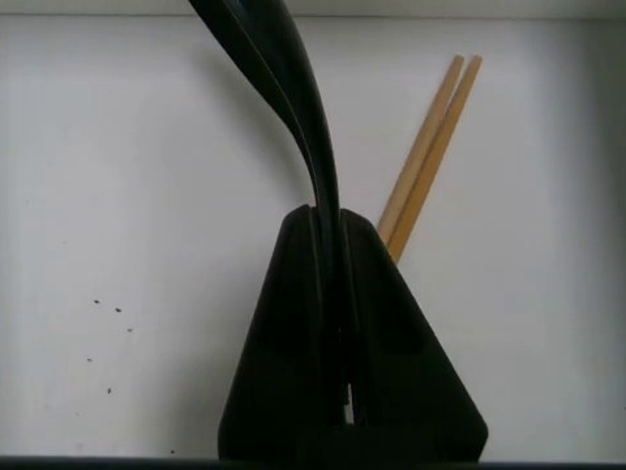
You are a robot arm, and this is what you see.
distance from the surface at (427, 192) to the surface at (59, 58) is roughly 14.2 cm
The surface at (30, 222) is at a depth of 13.8 cm.
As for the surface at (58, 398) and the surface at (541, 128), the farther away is the surface at (541, 128).
